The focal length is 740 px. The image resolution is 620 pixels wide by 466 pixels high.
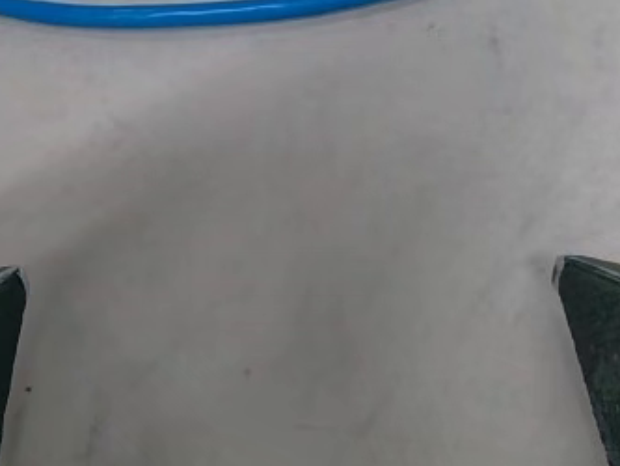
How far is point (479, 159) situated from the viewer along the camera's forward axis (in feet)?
0.410

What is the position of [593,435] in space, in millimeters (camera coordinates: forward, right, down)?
(92, 33, 24)

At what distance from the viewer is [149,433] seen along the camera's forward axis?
3.79 inches

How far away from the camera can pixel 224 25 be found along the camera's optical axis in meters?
0.149

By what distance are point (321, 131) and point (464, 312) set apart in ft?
0.136

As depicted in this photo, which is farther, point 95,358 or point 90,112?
point 90,112

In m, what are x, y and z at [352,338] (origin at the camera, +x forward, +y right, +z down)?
(0.104, 0.006, 0.015)

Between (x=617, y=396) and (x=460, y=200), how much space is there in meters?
0.040

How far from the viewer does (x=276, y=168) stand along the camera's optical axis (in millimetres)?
124

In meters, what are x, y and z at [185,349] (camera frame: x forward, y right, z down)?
(0.104, -0.018, 0.017)

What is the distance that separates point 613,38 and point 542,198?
0.143 ft

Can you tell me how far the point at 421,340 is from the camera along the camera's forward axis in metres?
0.104

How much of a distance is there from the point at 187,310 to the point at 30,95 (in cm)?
6.1

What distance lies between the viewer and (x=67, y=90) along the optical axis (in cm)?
13.9

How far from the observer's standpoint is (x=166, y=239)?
116 mm

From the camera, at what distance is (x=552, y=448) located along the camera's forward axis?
0.091 m

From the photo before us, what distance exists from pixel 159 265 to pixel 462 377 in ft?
0.154

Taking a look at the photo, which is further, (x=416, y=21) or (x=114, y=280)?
(x=416, y=21)

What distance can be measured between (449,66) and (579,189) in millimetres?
34

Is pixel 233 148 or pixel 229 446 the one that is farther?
pixel 233 148

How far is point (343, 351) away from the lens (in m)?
0.103
